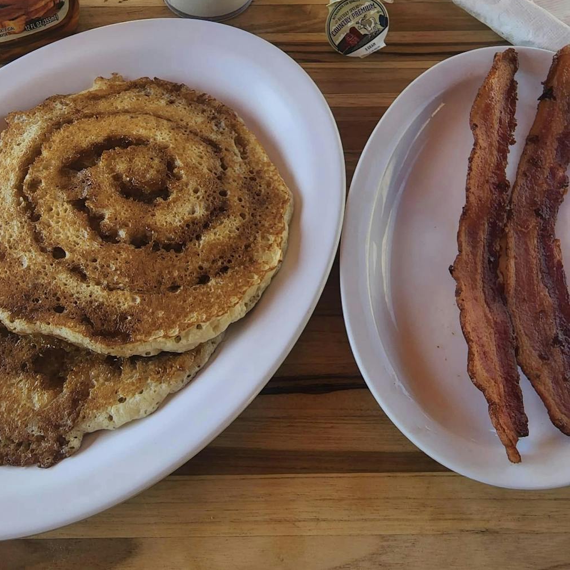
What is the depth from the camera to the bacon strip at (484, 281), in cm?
34.9
